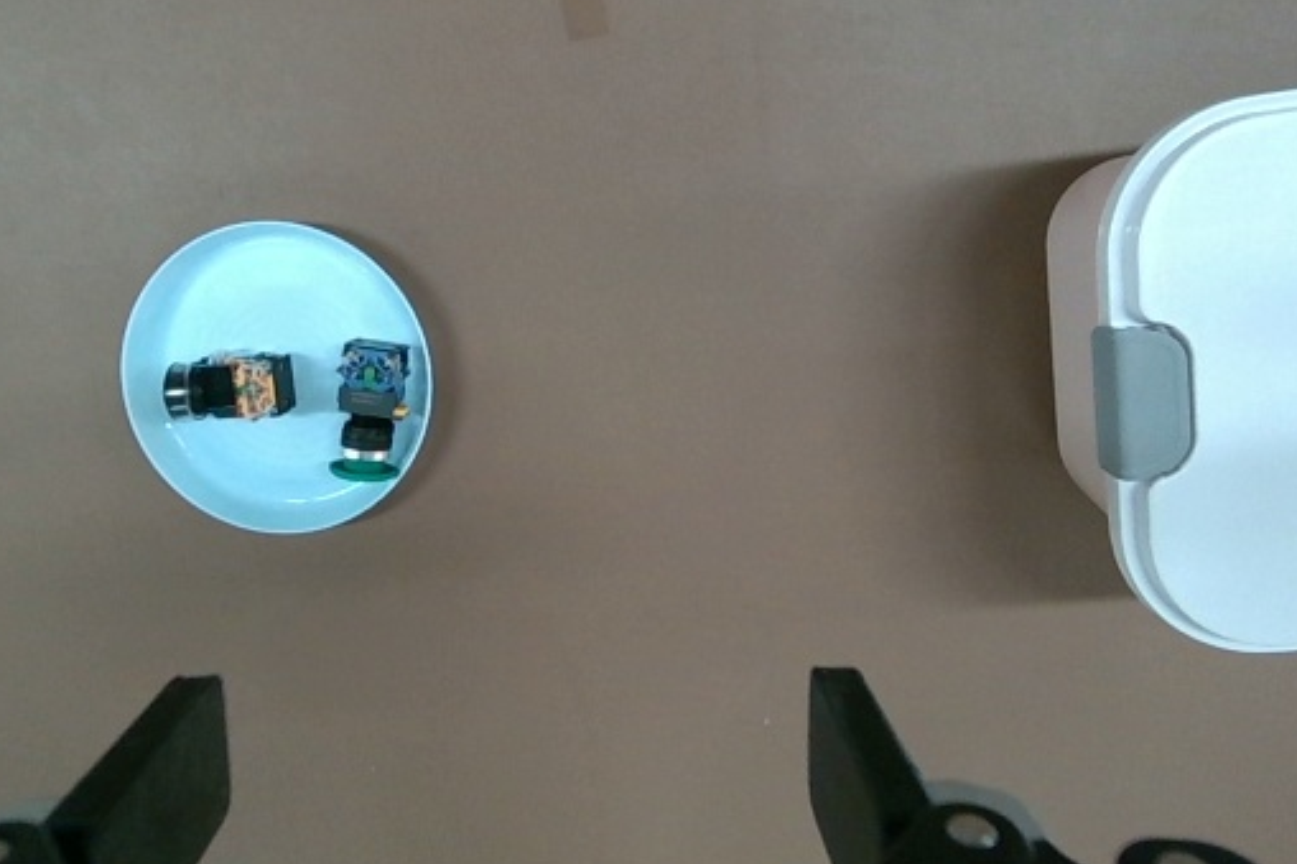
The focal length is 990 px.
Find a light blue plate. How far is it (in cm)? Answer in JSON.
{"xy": [268, 286], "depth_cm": 57.9}
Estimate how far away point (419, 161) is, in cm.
56.5
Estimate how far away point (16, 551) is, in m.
0.62
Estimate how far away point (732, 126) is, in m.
0.55
